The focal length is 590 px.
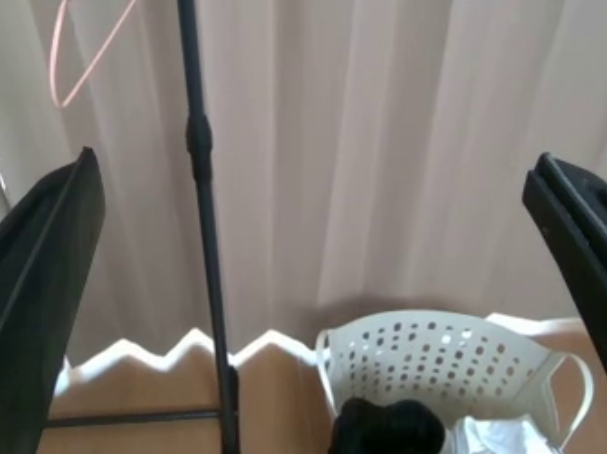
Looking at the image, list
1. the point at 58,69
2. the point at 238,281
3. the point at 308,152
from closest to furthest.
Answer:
the point at 58,69 → the point at 308,152 → the point at 238,281

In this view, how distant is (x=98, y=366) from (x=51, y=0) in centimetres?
91.7

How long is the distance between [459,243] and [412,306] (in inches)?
8.64

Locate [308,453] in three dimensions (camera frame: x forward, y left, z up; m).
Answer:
(1.319, -0.009, -0.495)

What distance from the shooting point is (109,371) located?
56.83 inches

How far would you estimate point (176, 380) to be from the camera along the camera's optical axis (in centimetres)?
143.8

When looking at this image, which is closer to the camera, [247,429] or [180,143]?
[180,143]

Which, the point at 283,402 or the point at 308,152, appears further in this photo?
the point at 283,402

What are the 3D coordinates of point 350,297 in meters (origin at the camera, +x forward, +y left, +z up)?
(1.424, -0.109, -0.166)

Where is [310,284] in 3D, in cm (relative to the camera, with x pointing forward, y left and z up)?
(136.2, -1.4, -13.0)

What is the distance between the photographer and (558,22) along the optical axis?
977mm

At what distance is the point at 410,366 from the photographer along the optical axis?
1.318 m

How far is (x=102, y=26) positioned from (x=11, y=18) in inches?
5.51

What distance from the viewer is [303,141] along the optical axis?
1.104 meters

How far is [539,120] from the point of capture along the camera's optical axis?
1.114m

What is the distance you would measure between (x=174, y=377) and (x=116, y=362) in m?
0.154

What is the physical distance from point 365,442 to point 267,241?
0.498m

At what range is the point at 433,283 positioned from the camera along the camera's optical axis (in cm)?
140.4

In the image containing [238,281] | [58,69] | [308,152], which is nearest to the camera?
[58,69]

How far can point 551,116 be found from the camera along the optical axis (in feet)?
3.656

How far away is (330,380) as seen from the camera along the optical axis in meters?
1.066

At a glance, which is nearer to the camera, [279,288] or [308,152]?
[308,152]

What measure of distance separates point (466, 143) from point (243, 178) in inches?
16.86
